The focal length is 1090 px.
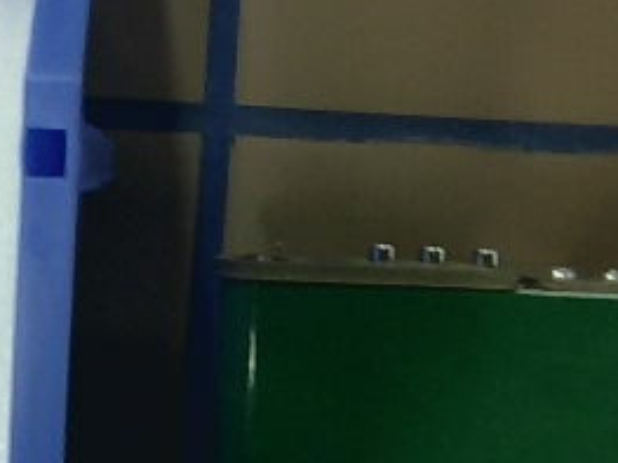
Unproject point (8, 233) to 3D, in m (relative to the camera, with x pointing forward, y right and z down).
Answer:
(0.326, -0.092, 0.000)

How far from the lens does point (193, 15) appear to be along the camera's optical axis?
0.360 metres

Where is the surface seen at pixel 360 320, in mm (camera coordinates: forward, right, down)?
(299, 14, 24)

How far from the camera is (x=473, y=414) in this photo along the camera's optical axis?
11.95 inches

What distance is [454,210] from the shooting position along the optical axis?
0.374 meters

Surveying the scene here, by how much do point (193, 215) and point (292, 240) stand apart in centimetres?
3.4

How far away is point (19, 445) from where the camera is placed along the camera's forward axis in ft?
0.731

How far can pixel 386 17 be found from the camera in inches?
14.50

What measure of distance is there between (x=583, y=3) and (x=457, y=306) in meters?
0.130

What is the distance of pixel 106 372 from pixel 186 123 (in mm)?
88

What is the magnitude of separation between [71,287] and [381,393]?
0.355 ft

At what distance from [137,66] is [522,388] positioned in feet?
0.522

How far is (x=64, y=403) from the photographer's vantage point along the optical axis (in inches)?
8.82

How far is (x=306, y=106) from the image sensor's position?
0.366 meters

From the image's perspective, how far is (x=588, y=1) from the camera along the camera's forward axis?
37.7 cm

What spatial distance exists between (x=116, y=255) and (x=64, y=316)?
13.8 cm

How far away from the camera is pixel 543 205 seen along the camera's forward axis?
1.239 ft

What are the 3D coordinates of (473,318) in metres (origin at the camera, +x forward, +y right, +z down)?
(0.303, 0.044, 0.024)
